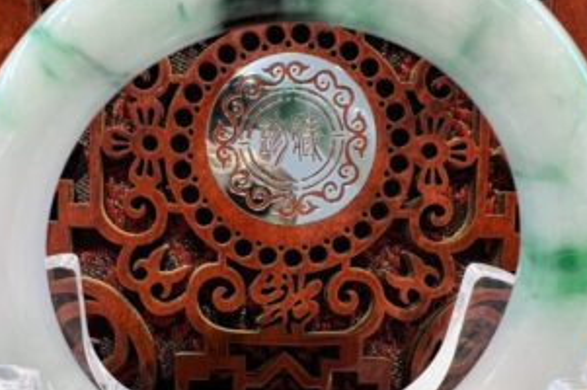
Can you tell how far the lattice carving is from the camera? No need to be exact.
23 centimeters

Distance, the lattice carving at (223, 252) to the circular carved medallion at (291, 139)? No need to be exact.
2 centimeters

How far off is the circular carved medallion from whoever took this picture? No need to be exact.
23 centimeters

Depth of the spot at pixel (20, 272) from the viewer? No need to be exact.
17 centimeters

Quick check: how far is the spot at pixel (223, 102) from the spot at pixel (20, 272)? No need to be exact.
7 centimeters

